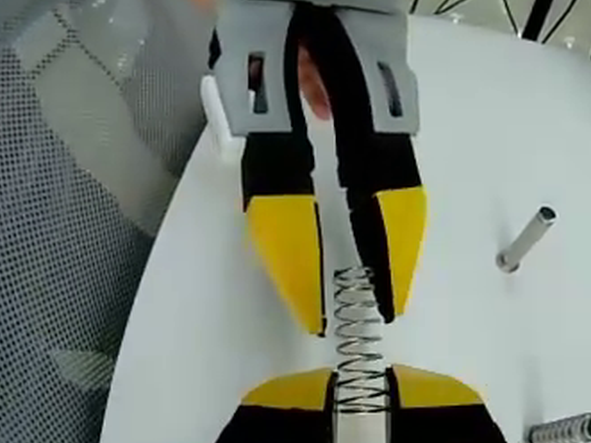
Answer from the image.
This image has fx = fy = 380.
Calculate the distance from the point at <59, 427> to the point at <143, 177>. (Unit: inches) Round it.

7 inches

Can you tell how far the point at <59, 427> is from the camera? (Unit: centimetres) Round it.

17 centimetres

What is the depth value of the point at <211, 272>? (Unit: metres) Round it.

0.23 metres

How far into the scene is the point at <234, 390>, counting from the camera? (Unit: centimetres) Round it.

19 centimetres

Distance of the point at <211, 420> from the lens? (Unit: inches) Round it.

7 inches

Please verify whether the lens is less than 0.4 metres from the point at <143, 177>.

yes

